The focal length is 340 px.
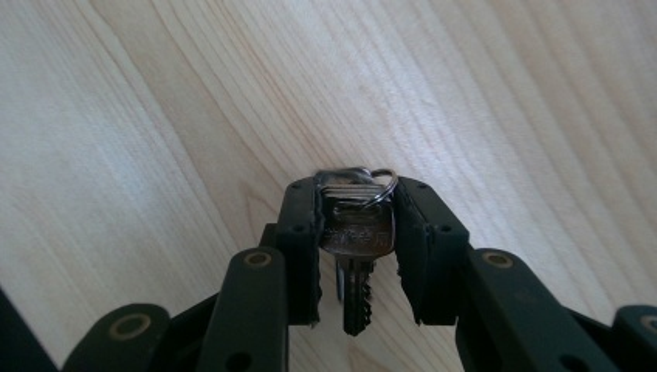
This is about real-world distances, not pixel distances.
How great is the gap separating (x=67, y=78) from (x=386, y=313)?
0.148 m

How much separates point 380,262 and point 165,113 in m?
0.094

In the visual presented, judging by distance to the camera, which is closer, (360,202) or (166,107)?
(360,202)

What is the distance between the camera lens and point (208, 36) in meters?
0.122

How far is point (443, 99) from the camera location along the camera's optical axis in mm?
123

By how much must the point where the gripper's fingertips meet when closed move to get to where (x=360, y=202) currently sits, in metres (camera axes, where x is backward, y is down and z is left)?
(0.015, -0.002, -0.001)

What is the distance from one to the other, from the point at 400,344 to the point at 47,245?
14.0 centimetres

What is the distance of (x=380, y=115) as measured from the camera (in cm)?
12.3

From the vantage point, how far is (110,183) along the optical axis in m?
0.125

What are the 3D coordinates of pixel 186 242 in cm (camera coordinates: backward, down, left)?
(-12.7, 2.1, 5.3)

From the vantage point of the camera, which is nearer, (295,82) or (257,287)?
(257,287)

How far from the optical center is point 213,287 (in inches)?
5.03

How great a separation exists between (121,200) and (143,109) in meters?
0.035

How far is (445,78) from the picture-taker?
0.122 meters

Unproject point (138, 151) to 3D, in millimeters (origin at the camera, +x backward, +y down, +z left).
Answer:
(-124, -13, 70)

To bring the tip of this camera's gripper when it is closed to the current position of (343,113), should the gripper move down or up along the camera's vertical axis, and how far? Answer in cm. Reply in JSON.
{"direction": "up", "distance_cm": 3.3}

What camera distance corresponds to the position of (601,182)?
12.4cm

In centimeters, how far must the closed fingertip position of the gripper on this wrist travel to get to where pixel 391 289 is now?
3.9

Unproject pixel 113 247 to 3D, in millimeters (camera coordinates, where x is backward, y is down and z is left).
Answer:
(-127, 23, 81)

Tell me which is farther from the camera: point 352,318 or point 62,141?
point 62,141

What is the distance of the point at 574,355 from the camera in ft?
0.155

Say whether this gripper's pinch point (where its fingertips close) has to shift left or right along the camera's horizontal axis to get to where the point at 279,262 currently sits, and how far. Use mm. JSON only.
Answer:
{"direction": "left", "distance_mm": 19}

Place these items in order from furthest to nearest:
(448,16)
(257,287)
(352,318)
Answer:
(448,16), (352,318), (257,287)

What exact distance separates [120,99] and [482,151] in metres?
0.135

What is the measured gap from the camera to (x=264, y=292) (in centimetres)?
6.2

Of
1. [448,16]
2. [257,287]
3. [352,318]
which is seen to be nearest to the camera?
[257,287]

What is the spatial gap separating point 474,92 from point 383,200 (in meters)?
0.057
